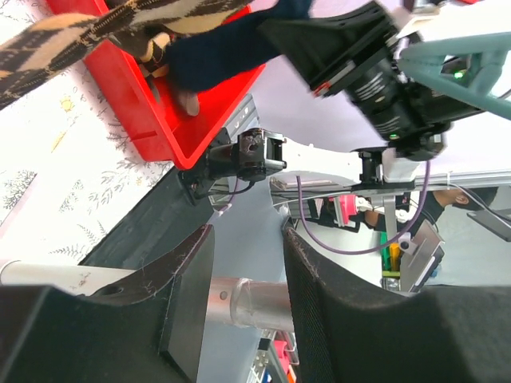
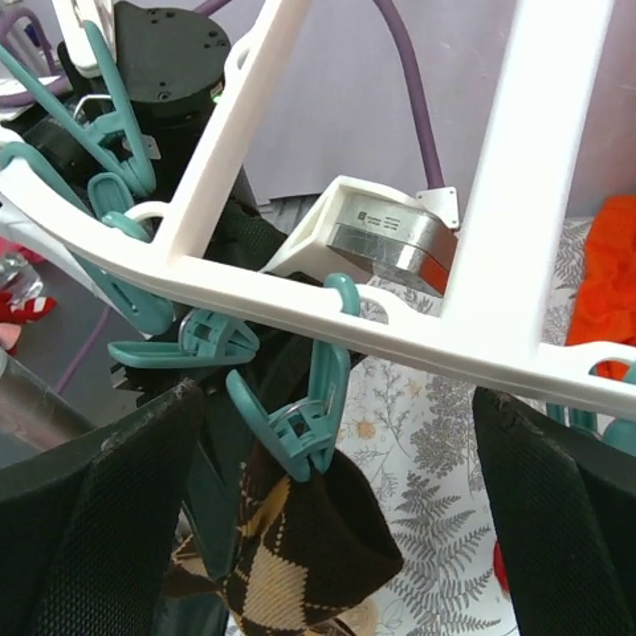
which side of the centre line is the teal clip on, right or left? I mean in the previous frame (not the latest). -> right
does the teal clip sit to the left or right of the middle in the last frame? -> left
